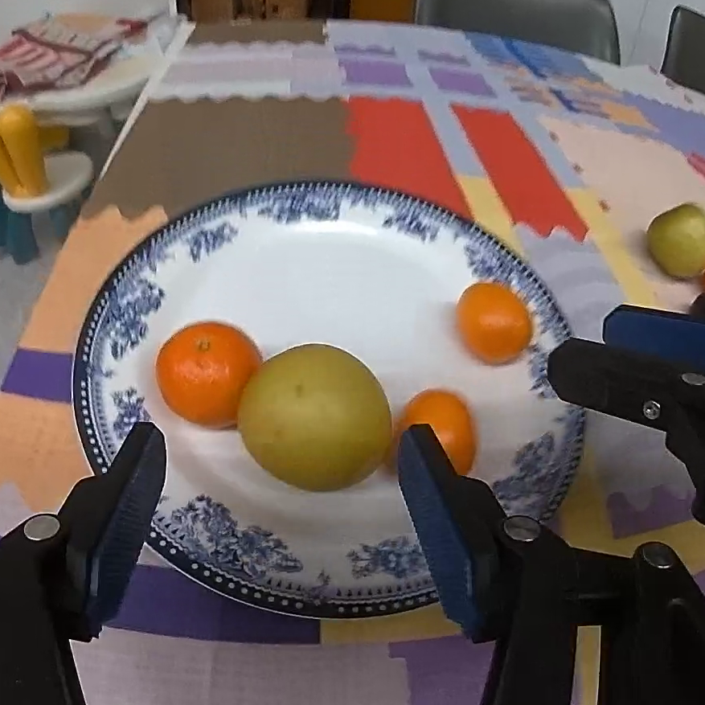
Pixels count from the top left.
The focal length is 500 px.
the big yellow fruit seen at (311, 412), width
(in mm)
49 mm

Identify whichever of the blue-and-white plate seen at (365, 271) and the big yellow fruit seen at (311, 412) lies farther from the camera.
The blue-and-white plate

